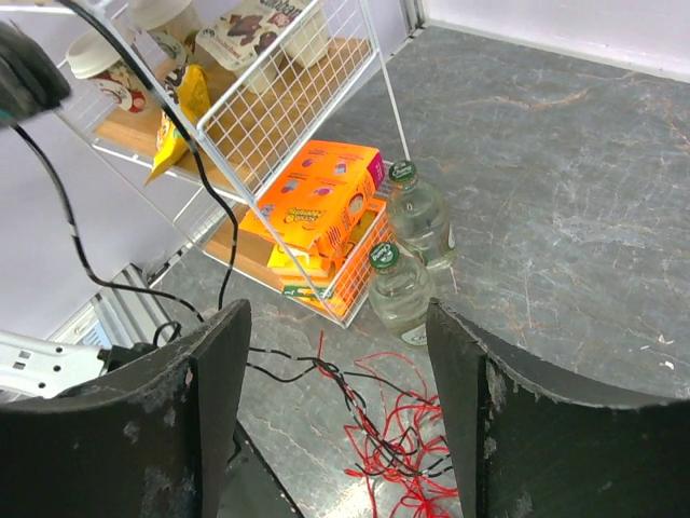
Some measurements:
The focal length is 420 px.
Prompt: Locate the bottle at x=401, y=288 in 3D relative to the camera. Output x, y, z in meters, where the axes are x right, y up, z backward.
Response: 0.053, -0.026, -0.383

